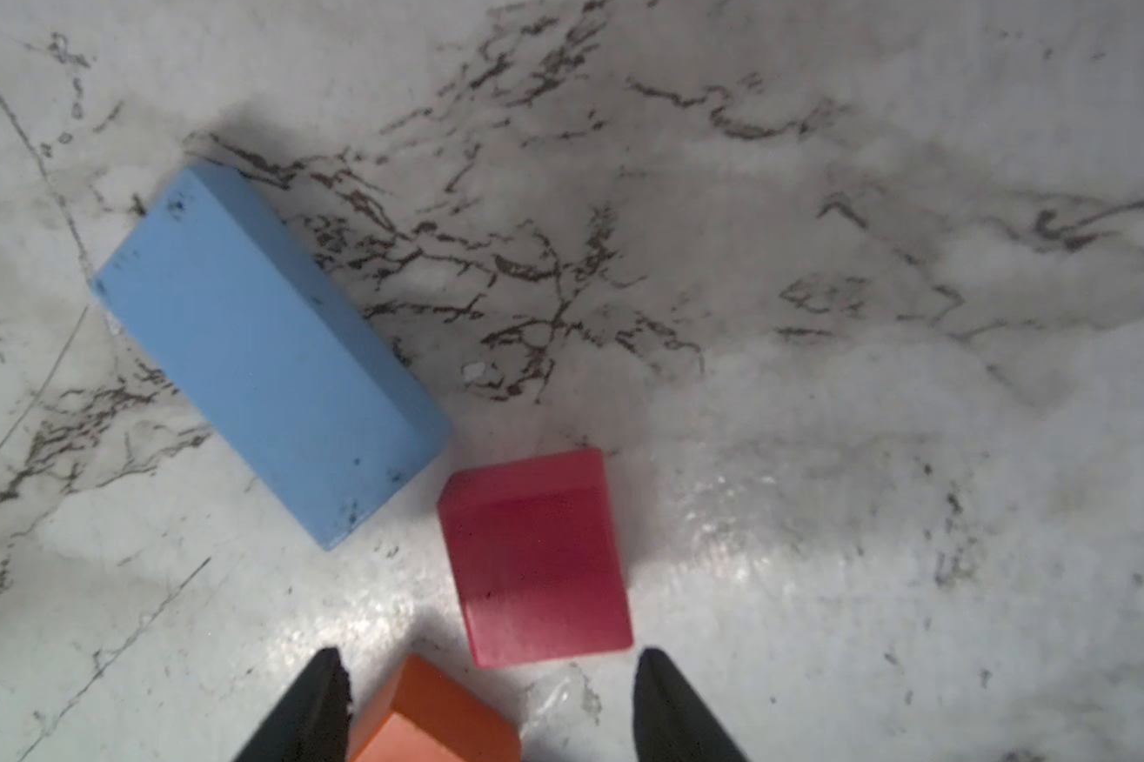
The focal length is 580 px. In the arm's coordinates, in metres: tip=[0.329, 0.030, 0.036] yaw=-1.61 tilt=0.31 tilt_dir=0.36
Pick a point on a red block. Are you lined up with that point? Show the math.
Red block: at (532, 555)
Where the gripper would land: (494, 643)
Error right in the image ~ 0.007 m
Error up in the image ~ 0.017 m
Image right, in the arm's axes = (cos(yaw), sin(yaw)) = (cos(-1.61), sin(-1.61)) = (-0.039, -0.999)
Image up, in the arm's axes = (-sin(yaw), cos(yaw)) = (0.999, -0.039)
Move = error right * image right + error up * image up = 0.007 * (-0.039, -0.999) + 0.017 * (0.999, -0.039) = (0.017, -0.008) m
Target = tip + move = (0.329, 0.030) + (0.017, -0.008) = (0.346, 0.022) m
Distance to move = sqrt(0.017**2 + (-0.008)**2) = 0.019 m
Lined up (within 0.02 m)? 0.019 < 0.02, so yes
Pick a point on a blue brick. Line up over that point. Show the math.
Blue brick: at (262, 347)
Where the gripper would land: (494, 643)
Error right in the image ~ -0.038 m
Error up in the image ~ 0.051 m
Image right, in the arm's axes = (cos(yaw), sin(yaw)) = (cos(-1.61), sin(-1.61)) = (-0.039, -0.999)
Image up, in the arm's axes = (-sin(yaw), cos(yaw)) = (0.999, -0.039)
Move = error right * image right + error up * image up = -0.038 * (-0.039, -0.999) + 0.051 * (0.999, -0.039) = (0.052, 0.036) m
Target = tip + move = (0.329, 0.030) + (0.052, 0.036) = (0.381, 0.066) m
Distance to move = sqrt(0.052**2 + 0.036**2) = 0.063 m
Lined up to begin with (within 0.02 m)? 0.063 >= 0.02, so no
